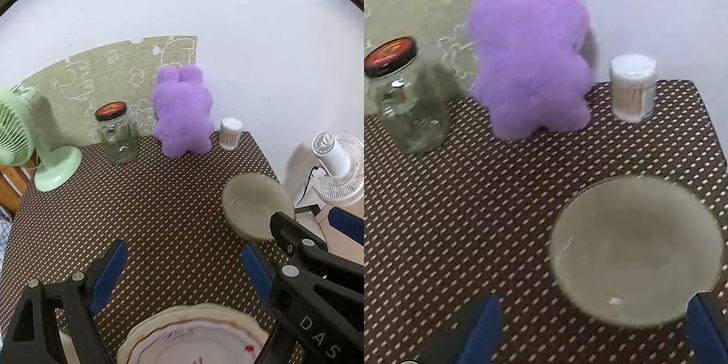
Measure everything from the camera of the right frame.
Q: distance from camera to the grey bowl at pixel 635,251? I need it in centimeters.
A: 28 cm
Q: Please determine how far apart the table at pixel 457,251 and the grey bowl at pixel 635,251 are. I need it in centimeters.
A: 18 cm
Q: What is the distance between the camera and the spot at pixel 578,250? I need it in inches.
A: 11 in
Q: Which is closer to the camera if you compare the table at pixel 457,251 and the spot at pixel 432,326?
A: the spot at pixel 432,326
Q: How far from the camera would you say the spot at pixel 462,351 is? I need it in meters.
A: 0.08 m
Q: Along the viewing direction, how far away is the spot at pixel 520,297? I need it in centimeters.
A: 30 cm
